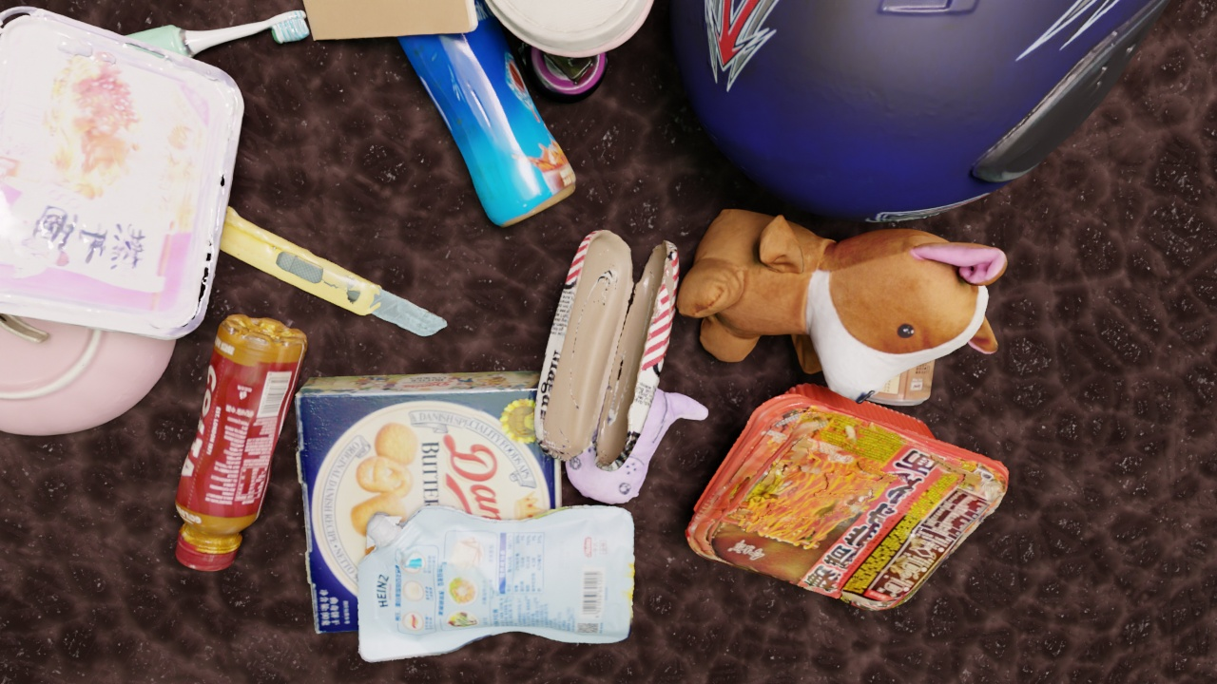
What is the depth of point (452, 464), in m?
0.610
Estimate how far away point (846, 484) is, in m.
0.588
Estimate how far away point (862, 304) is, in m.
0.500
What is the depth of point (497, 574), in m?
0.587
